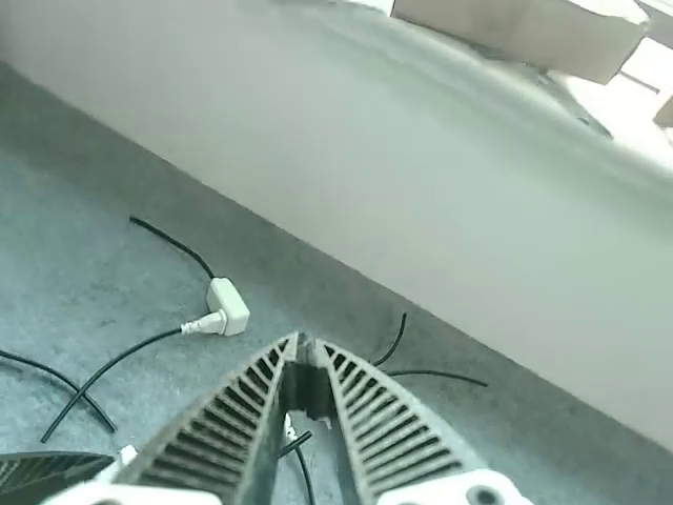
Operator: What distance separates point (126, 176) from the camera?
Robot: 54.3 cm
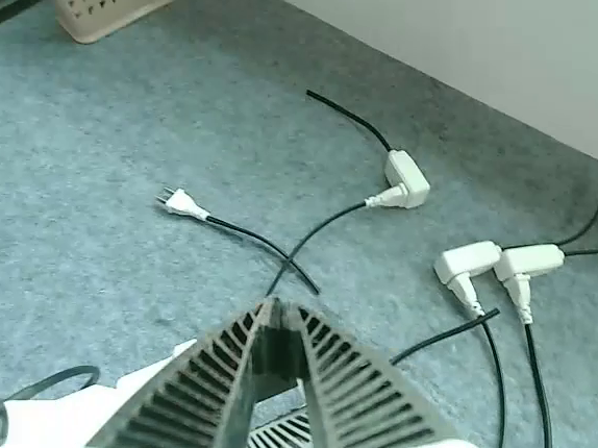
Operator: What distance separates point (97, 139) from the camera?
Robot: 50.5 cm
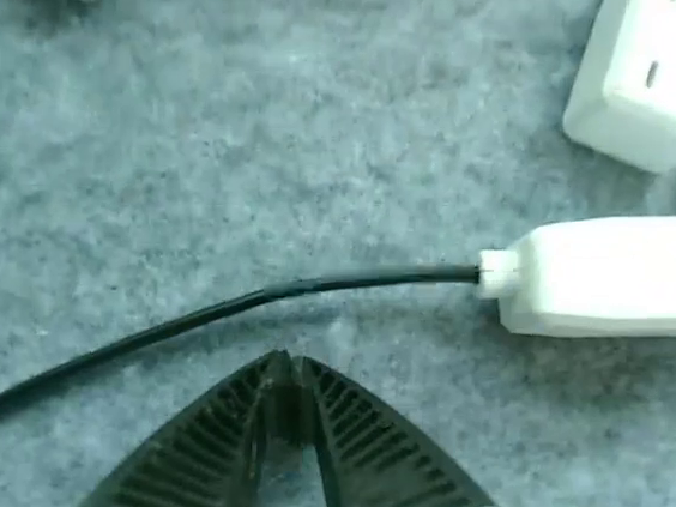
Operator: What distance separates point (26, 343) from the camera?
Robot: 11.8 cm
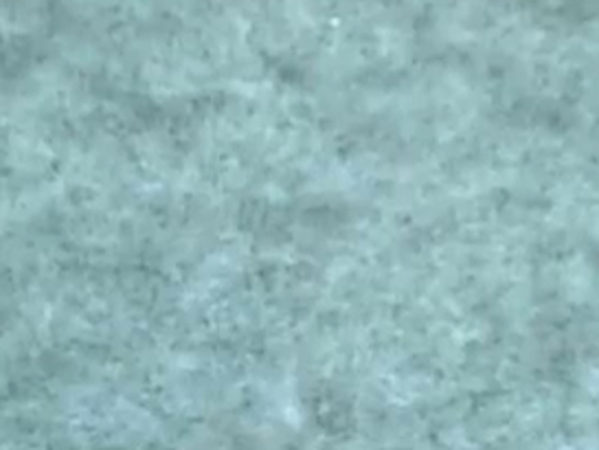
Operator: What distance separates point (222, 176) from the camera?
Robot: 12.8 cm
